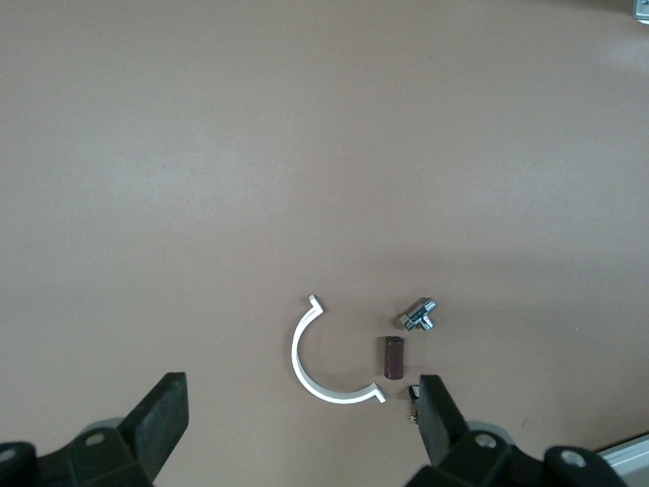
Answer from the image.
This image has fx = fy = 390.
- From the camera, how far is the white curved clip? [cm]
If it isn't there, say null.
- 60.4 cm
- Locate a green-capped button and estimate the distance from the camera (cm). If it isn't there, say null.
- null
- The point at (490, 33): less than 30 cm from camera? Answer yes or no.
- no
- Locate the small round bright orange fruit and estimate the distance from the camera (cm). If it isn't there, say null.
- null
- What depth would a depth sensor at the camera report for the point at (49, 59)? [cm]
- 56.9 cm
